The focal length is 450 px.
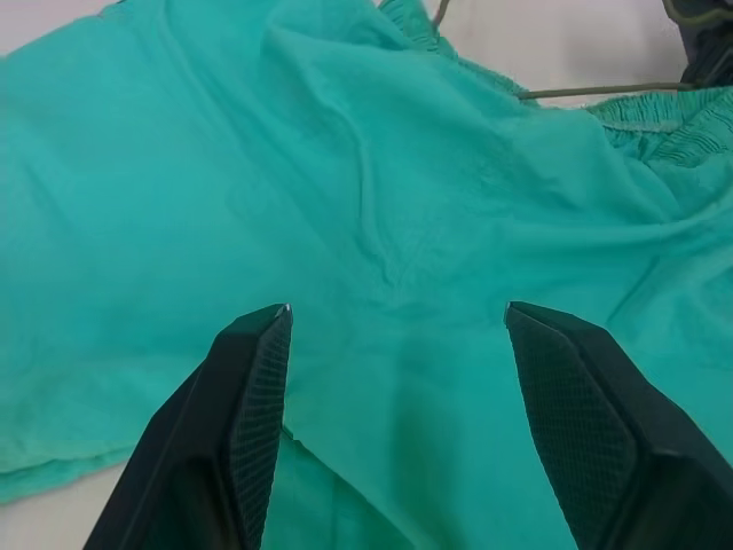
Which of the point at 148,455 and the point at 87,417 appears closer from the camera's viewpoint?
the point at 148,455

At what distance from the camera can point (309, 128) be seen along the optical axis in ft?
0.679

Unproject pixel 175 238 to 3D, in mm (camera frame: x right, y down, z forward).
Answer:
(-75, -15, 177)

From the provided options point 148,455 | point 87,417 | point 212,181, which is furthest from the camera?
point 212,181

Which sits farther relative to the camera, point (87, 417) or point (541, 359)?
point (87, 417)

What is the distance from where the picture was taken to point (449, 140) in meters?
0.200

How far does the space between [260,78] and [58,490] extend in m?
0.187

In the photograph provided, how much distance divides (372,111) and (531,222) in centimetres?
8.6

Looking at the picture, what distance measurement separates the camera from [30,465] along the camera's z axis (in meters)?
0.133

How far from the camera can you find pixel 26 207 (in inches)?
7.17

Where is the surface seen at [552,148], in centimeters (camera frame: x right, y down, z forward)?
(8.2, -5.6, 19.8)

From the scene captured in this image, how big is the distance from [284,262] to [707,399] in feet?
0.546

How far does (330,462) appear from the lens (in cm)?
13.9

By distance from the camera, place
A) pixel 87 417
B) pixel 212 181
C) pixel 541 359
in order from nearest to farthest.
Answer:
1. pixel 541 359
2. pixel 87 417
3. pixel 212 181

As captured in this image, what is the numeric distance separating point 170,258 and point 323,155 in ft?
0.260

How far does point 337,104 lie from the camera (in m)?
0.205

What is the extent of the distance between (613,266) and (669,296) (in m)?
0.024

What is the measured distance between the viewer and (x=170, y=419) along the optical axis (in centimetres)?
6.6

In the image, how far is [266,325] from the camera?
0.277ft

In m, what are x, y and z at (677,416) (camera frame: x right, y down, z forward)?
(0.043, 0.020, 0.062)

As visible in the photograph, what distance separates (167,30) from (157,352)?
0.582 feet

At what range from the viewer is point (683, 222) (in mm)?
191

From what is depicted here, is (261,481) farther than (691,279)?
No
